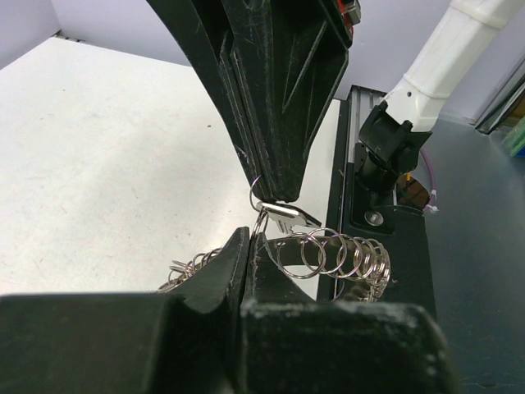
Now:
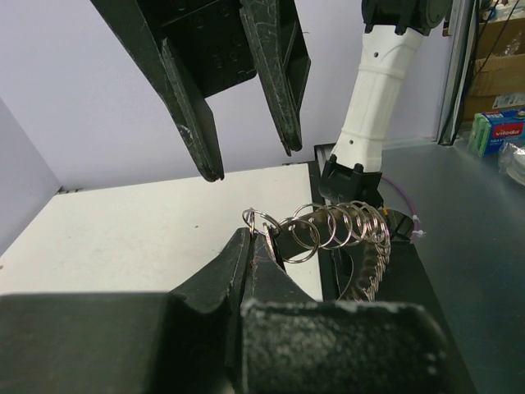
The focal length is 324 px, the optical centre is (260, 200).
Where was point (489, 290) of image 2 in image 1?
[479, 282]
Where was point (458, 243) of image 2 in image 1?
[466, 230]
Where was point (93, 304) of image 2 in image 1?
on the gripper
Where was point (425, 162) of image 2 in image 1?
[457, 142]
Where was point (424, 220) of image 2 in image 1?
[440, 198]
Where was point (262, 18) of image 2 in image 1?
moved
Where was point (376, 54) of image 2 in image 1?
out of view
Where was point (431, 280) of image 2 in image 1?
[431, 256]
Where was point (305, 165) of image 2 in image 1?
[338, 102]
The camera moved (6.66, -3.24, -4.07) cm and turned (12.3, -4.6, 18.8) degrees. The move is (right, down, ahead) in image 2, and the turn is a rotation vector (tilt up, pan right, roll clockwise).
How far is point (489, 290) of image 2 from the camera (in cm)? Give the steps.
Match in image 1: (479, 282)
Lens distortion: small
Corrected for the turn = (479, 282) rotated by (-12.3, 4.6, -18.8) degrees = (562, 276)
Shift in x = 562 - 489 = 73 px
Pixels from centre = 562 - 260 = 302 px
Depth = (focal length · move right - pixels from centre · move ahead) / shift = (324 · 6.66 - 302 · (-4.07)) / 73 = (2157.84 - (-1229.14)) / 73 = 3386.98 / 73 = 46.4 cm
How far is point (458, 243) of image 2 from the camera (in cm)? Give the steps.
Match in image 1: (466, 230)
Lens distortion: small
Corrected for the turn = (466, 230) rotated by (-12.3, 4.6, -18.8) degrees = (520, 226)
Shift in x = 520 - 458 = 62 px
Pixels from centre = 520 - 260 = 260 px
Depth = (focal length · move right - pixels from centre · move ahead) / shift = (324 · 6.66 - 260 · (-4.07)) / 62 = (2157.84 - (-1058.2)) / 62 = 3216.04 / 62 = 51.9 cm
